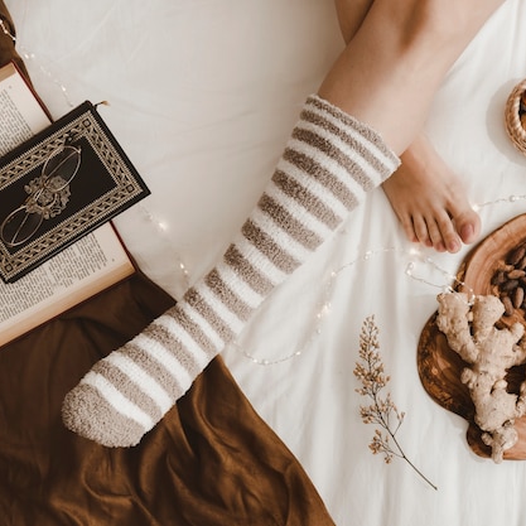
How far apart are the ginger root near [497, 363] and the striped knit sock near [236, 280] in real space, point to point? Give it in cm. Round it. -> 27 cm
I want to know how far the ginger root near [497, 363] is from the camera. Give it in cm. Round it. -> 95 cm
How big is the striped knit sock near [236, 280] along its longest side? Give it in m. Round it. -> 0.40 m
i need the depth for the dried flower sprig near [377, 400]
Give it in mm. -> 993 mm
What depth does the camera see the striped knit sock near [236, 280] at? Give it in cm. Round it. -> 91 cm
